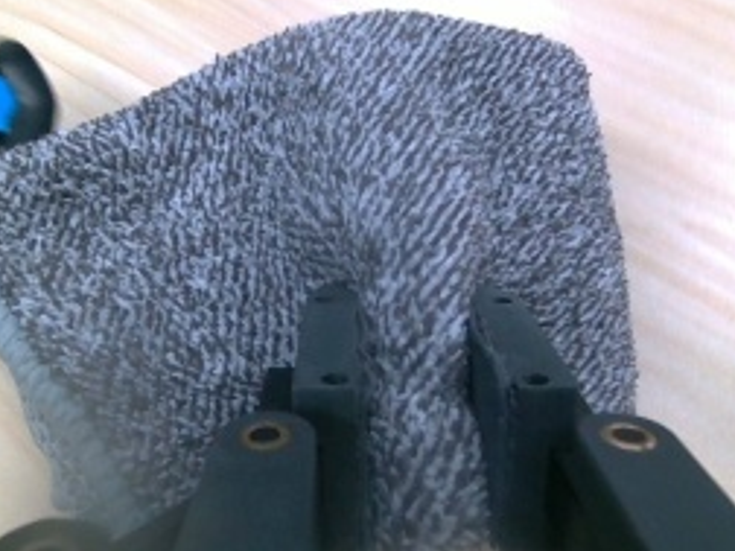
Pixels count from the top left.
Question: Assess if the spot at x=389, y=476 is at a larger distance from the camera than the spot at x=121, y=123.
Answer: Nope

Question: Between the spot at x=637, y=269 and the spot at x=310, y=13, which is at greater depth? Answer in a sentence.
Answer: I'd go with the spot at x=310, y=13.

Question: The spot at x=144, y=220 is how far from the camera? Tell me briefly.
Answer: Maybe 4.2 inches.

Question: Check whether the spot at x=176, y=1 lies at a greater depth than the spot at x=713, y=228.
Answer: Yep

